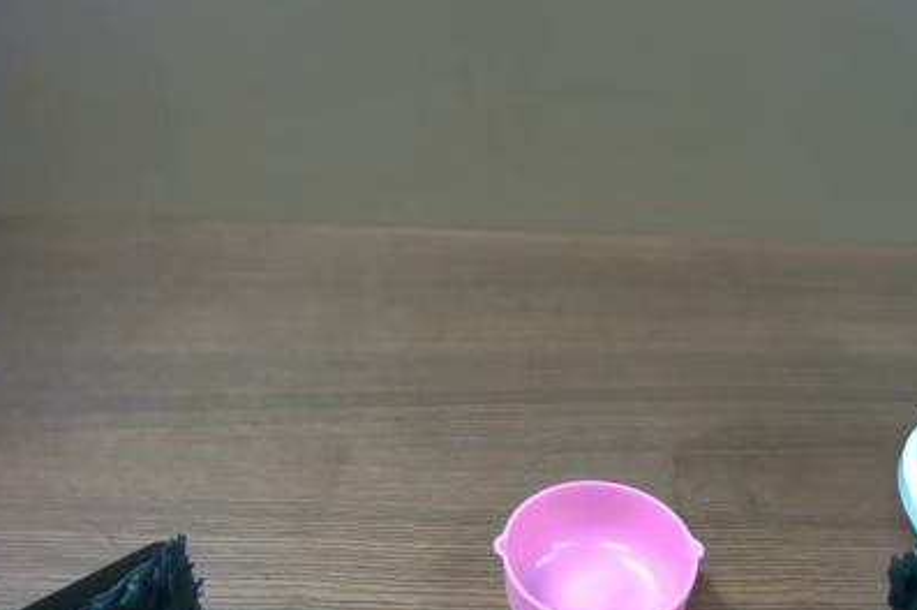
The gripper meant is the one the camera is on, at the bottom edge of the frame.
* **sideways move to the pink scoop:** 0.016 meters to the right.
